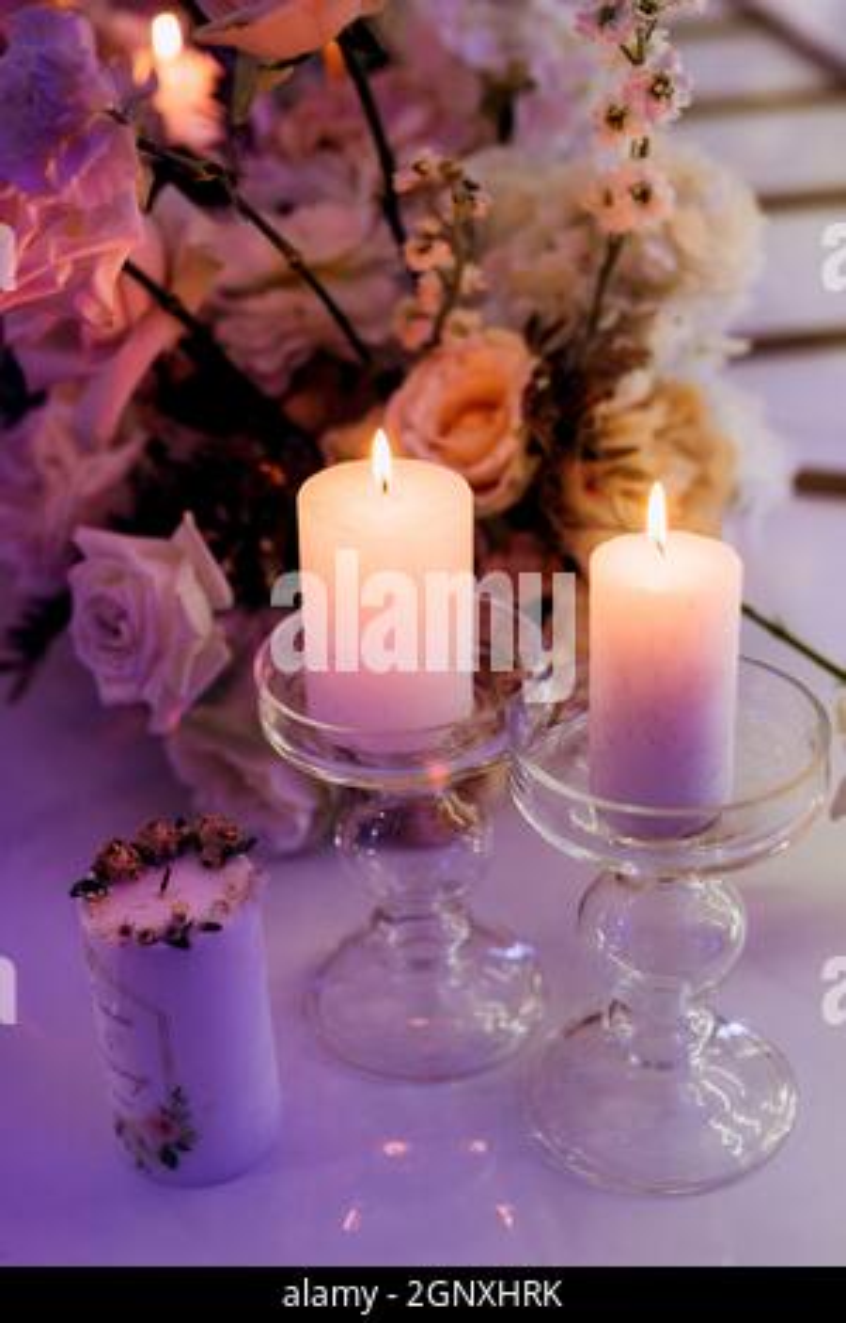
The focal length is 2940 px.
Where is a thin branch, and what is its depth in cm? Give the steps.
Location: (260, 224)
Edge pixels: (117, 117), (370, 356)
Span in the image = sqrt((370 - 117)**2 + (356 - 117)**2) = 348 px
Real span ~ 10.9 cm
Distance = focal length * real span / span in the image = 2940 * 10.9 / 348 = 92.1 cm
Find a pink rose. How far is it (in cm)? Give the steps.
Location: (128, 325)
Edge pixels: (49, 387), (210, 221)
Span in the image = sqrt((210 - 49)**2 + (387 - 221)**2) = 231 px
Real span ~ 8.1 cm
Distance = focal length * real span / span in the image = 2940 * 8.1 / 231 = 103.1 cm
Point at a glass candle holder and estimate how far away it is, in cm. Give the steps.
Location: (666, 949)
Edge pixels: (644, 1191), (745, 661)
Span in the image = sqrt((745 - 644)**2 + (1191 - 661)**2) = 540 px
Real span ~ 16.7 cm
Distance = focal length * real span / span in the image = 2940 * 16.7 / 540 = 90.9 cm
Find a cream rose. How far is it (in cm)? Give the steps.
Location: (150, 619)
Edge pixels: (131, 537), (170, 729)
Span in the image = sqrt((170 - 131)**2 + (729 - 537)**2) = 196 px
Real span ~ 6.7 cm
Distance = focal length * real span / span in the image = 2940 * 6.7 / 196 = 100.5 cm
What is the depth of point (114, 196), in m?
0.872
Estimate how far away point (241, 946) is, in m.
0.871
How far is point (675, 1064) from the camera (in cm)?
93.5
